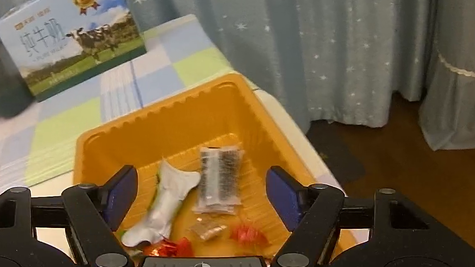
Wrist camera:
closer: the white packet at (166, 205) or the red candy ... The red candy
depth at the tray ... 375 mm
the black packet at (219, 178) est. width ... 39 mm
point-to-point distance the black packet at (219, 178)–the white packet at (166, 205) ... 62 mm
